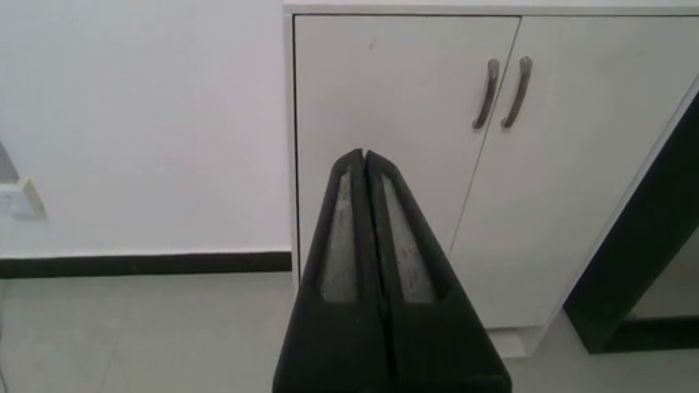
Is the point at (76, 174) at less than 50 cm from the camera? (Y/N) N
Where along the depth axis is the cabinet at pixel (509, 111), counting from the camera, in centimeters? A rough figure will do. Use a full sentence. The cabinet at pixel (509, 111) sits 53 cm from the camera.
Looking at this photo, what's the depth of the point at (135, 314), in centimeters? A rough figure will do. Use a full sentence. The camera's distance to the point at (135, 314) comes out to 95 cm.
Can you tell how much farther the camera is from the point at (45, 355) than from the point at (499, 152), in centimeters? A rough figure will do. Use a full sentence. In this image, the point at (45, 355) is behind the point at (499, 152) by roughly 31 cm.
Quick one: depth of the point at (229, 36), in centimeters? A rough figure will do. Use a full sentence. Seen from the camera, the point at (229, 36) lies at a depth of 68 cm.
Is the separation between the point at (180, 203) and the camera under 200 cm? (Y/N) Y
